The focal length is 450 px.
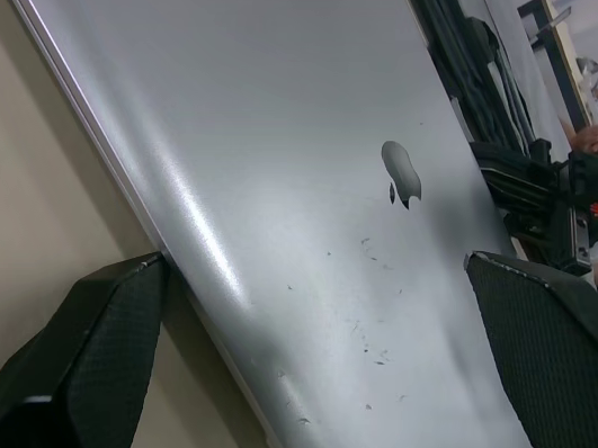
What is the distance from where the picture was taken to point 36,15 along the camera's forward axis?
83 mm

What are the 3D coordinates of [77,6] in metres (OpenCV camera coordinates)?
(-0.044, -0.043, 0.086)

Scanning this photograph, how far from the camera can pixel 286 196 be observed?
0.106 metres

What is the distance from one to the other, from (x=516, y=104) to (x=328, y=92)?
13.42 inches

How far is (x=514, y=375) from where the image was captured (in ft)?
0.274

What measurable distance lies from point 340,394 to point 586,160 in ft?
0.705

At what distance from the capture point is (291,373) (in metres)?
0.098

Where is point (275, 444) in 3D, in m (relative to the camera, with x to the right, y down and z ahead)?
(-0.005, 0.049, 0.097)

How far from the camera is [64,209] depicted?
3.32 inches

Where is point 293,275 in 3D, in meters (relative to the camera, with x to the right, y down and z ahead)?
(-0.001, 0.012, 0.105)

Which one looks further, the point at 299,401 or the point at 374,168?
the point at 374,168

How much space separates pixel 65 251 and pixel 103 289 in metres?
0.017

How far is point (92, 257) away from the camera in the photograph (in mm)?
86

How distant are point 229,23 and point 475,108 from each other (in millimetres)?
303

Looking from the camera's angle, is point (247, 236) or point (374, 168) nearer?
point (247, 236)

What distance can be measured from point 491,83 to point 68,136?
0.359m

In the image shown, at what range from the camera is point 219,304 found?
0.091 metres

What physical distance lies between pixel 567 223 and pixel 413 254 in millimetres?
137

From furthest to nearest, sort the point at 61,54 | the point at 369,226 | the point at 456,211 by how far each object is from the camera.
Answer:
the point at 456,211 > the point at 369,226 > the point at 61,54

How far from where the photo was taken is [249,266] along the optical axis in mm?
96

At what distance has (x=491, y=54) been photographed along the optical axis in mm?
380

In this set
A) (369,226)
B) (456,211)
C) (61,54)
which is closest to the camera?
(61,54)

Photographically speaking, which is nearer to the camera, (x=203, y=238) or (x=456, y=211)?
(x=203, y=238)
